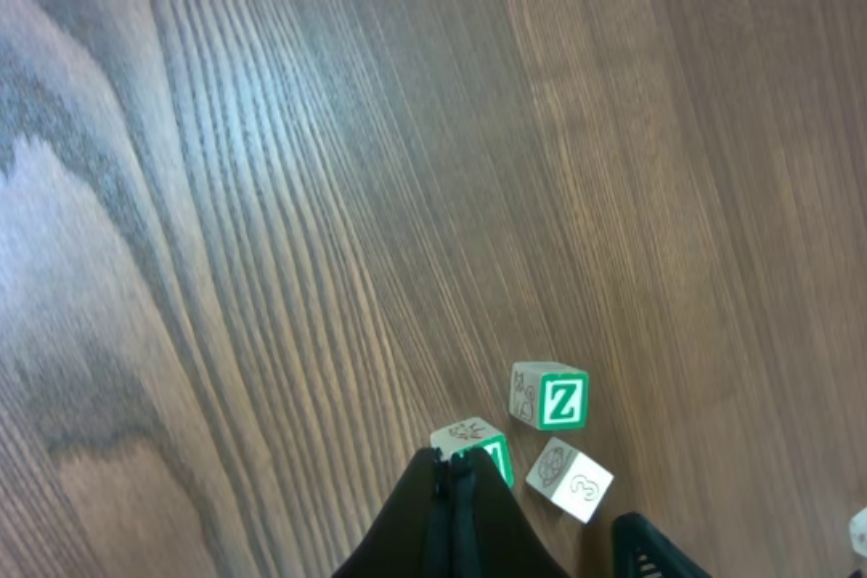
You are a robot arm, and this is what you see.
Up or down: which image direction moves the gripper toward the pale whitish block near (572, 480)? Down
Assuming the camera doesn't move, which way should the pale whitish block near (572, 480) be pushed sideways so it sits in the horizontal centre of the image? Left
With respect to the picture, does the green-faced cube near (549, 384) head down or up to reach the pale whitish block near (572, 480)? Down
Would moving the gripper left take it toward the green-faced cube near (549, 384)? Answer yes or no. No
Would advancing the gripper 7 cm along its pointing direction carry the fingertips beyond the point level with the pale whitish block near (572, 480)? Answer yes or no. No
